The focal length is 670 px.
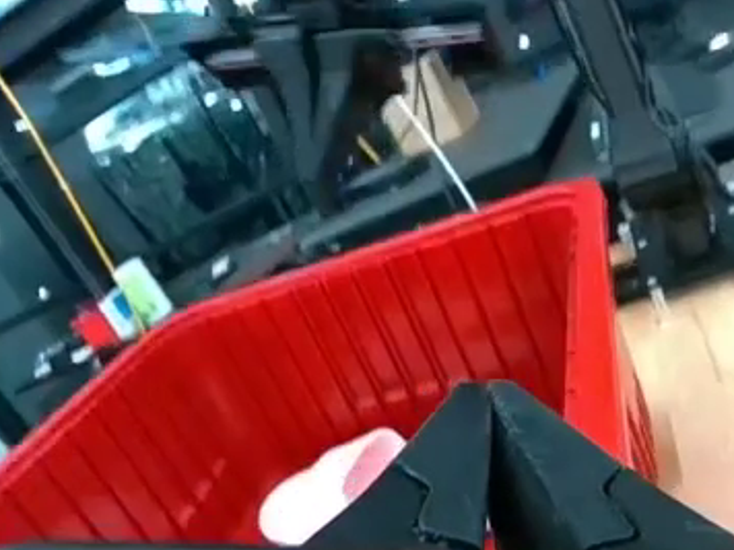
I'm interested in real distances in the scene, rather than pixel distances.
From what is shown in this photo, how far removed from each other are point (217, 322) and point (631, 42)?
47.6cm

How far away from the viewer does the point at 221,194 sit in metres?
3.814

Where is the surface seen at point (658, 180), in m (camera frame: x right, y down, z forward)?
(0.293, -0.096, 0.650)

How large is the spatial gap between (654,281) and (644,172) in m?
0.124

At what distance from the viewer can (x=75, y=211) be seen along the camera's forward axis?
160.37 inches

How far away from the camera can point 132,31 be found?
3525mm

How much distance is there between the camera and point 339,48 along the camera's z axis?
1.169ft

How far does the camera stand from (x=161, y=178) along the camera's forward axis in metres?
3.830

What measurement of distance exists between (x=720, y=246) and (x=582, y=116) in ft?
1.859

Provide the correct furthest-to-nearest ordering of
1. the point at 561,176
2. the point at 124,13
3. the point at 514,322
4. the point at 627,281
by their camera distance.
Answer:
the point at 124,13 > the point at 561,176 > the point at 627,281 > the point at 514,322

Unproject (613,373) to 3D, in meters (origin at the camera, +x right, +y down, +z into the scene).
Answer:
(0.103, 0.041, 0.270)

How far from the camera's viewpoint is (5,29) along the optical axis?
352.9cm

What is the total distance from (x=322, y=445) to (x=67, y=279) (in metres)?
4.088

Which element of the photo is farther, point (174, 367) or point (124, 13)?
point (124, 13)

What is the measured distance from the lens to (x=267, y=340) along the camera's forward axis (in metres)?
0.652

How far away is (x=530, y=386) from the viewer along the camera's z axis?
0.583m

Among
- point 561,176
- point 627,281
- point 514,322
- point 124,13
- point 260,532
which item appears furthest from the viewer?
point 124,13

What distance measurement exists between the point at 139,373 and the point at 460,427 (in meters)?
0.574

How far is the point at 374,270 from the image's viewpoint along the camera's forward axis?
0.588 meters

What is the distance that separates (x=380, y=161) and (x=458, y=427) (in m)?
1.255

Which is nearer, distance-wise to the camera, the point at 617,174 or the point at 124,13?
the point at 617,174

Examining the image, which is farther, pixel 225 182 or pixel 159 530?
pixel 225 182

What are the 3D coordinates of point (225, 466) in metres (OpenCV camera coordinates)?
(-0.139, 0.191, 0.674)
